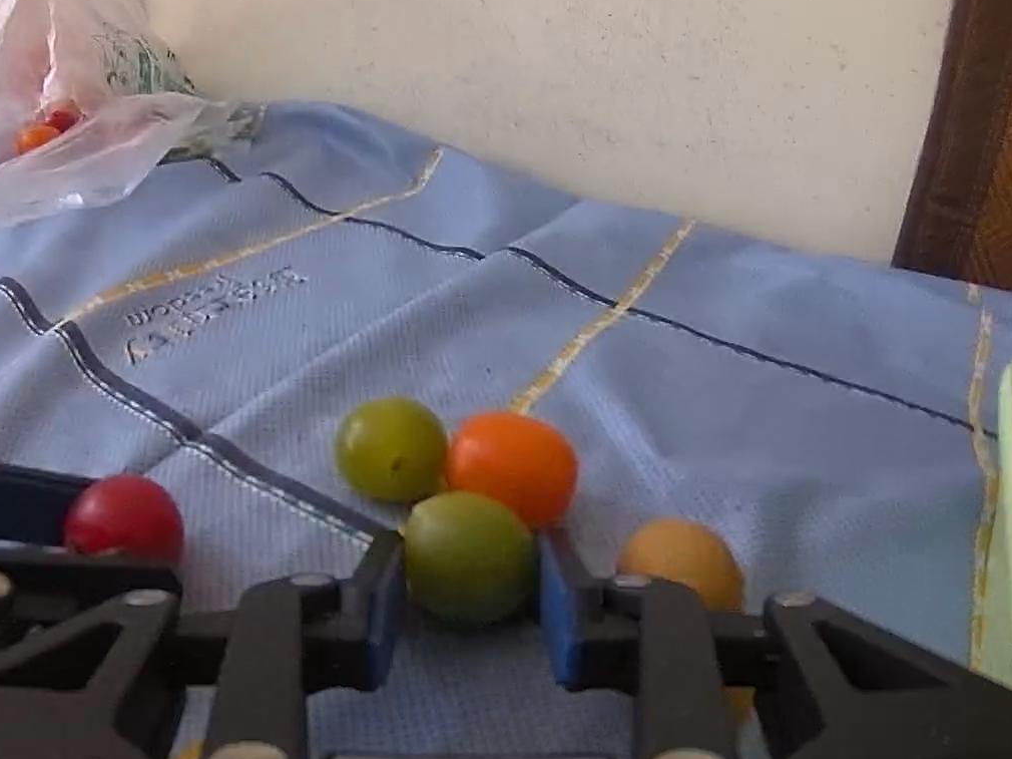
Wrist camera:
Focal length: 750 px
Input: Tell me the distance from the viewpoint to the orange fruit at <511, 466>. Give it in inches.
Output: ~6.9 inches
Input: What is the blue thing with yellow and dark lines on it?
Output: It is a cloth spread out under the round objects.
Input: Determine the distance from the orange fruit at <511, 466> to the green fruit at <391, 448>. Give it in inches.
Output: ~1.1 inches
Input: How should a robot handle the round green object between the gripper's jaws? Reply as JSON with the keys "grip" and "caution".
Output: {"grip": "close the jaws gently on both sides", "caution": "avoid squeezing hard, as it may bruise or roll away"}
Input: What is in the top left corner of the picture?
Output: a clear plastic bag
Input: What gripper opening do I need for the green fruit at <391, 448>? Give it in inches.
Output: ~1.1 inches
